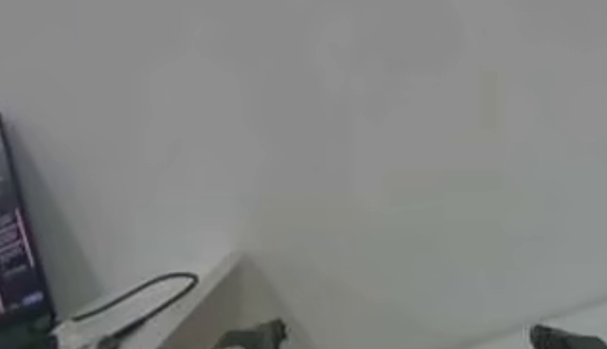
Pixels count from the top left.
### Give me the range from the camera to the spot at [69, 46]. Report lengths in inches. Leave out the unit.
30.6

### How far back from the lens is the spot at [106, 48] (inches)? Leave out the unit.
30.1

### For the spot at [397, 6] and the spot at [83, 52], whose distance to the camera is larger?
spot at [83, 52]

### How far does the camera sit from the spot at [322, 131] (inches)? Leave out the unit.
27.9

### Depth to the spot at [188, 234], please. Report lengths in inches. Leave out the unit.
30.5

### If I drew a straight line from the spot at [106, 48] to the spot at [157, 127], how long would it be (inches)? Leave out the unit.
4.2

